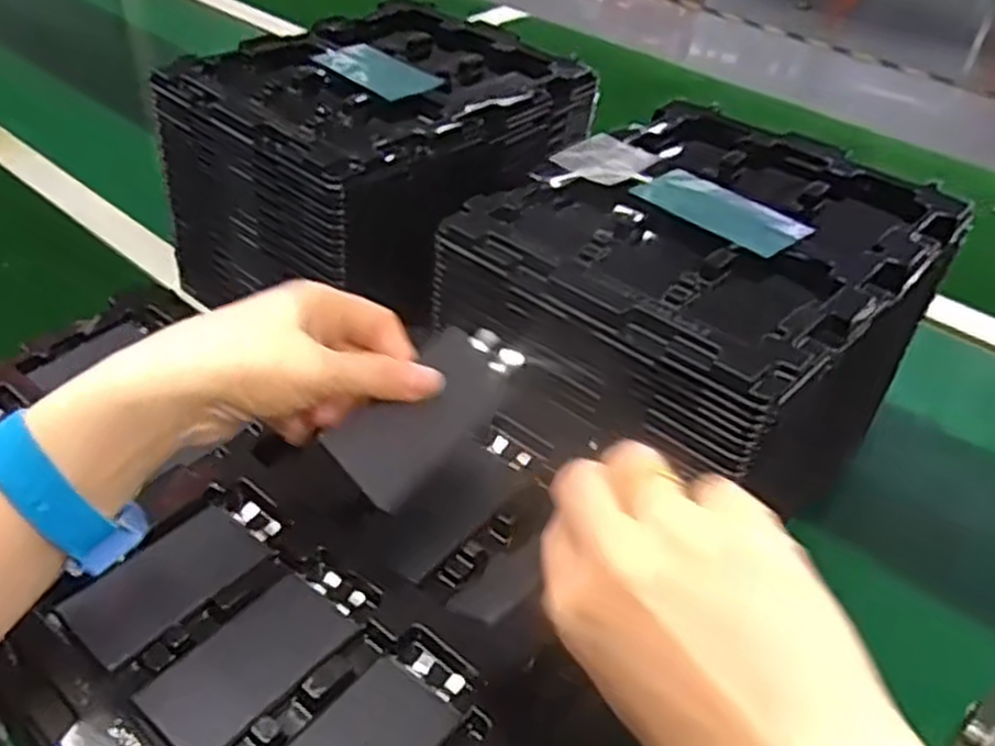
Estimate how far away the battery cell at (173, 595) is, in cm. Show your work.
Edge pixels: (81, 643), (240, 526)
True size ≈ 8.7 cm
Size in pixels = √((240 - 81)² + (643 - 526)²) = 197 px
Focal length ≈ 860 px
Depth = focal length × true size / size in pixels = 860 × 8.7 / 197 = 38.0 cm
